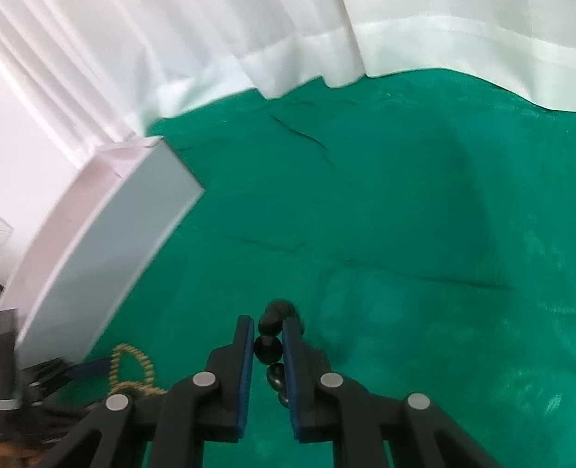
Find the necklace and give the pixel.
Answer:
[132,368]

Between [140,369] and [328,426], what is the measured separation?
266 millimetres

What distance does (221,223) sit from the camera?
0.333 metres

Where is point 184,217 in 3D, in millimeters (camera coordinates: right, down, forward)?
(-139, -23, 370)

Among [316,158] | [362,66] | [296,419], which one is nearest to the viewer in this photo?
[296,419]

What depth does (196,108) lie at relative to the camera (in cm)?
60.8

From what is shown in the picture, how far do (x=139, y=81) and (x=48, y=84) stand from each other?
45.9 centimetres

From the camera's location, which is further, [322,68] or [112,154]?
[112,154]

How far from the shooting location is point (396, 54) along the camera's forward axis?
34.9 cm

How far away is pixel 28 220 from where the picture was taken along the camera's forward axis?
79.4 centimetres

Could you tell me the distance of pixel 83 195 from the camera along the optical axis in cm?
48.0

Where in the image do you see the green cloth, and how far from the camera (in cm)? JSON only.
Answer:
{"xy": [433, 229], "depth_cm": 22.0}

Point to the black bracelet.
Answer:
[271,345]

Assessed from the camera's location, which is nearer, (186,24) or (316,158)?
(316,158)

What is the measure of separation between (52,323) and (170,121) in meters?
0.555

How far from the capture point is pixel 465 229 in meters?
0.206

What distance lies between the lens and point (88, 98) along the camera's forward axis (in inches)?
26.85

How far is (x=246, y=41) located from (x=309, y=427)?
1.678ft

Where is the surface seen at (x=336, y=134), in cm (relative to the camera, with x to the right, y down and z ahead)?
(6.3, -12.8, 34.8)

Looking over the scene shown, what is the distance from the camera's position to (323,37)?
0.354 meters
